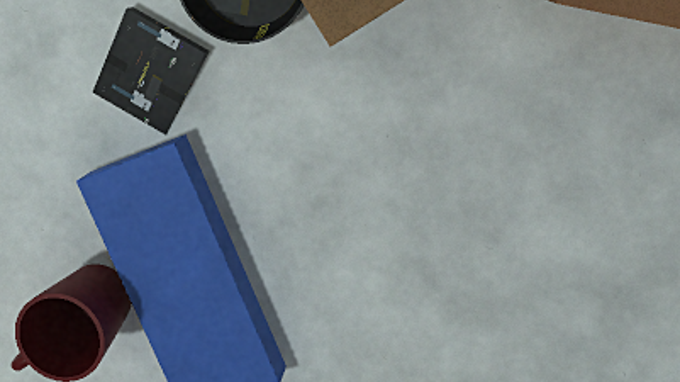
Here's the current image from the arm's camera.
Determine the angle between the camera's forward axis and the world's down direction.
16 deg.
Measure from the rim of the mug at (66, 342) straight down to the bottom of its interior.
7.8 centimeters.
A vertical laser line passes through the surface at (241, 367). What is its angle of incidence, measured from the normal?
0 deg.
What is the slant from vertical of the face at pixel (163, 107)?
79 deg.
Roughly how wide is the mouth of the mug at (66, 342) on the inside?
6.7 centimeters.
